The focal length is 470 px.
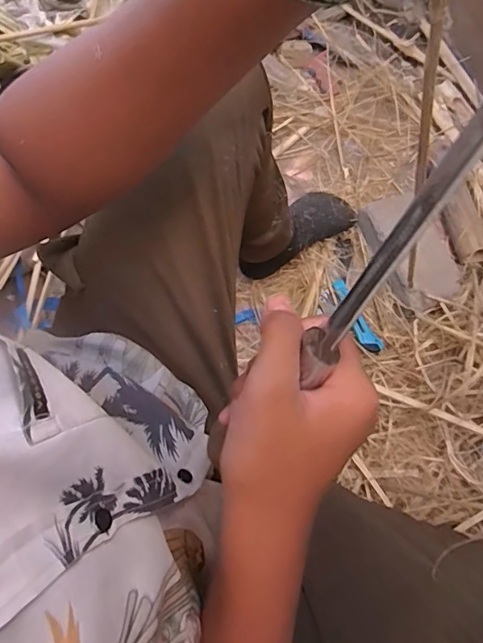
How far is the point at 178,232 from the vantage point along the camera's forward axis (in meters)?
0.411

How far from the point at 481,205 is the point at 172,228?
682 millimetres

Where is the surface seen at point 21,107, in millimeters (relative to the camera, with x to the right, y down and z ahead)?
(-118, -115, 241)

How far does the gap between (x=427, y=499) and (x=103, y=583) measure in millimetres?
588

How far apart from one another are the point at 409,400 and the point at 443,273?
0.719ft

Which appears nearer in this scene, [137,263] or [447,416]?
[137,263]

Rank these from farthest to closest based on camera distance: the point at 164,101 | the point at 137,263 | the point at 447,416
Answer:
the point at 447,416, the point at 137,263, the point at 164,101

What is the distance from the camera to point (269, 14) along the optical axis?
0.556 feet

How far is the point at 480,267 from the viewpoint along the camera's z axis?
82.5 cm

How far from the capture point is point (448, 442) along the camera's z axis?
714mm

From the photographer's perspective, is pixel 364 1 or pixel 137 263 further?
pixel 364 1

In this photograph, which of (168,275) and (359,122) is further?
(359,122)

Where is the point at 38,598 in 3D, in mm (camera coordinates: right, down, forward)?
(-77, 103, 190)

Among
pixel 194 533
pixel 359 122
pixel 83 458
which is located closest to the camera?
pixel 83 458

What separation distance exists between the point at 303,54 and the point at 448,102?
315mm

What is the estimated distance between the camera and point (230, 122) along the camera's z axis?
396 mm

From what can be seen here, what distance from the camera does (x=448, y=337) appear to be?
2.537 feet

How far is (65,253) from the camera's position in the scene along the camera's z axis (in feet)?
1.527

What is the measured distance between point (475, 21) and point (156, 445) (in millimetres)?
984

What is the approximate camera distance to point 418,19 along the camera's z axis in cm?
99.6

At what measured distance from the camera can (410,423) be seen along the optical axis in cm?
73.7

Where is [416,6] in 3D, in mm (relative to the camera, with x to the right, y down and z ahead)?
(395, -716, 995)

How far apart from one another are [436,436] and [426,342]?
0.475 ft
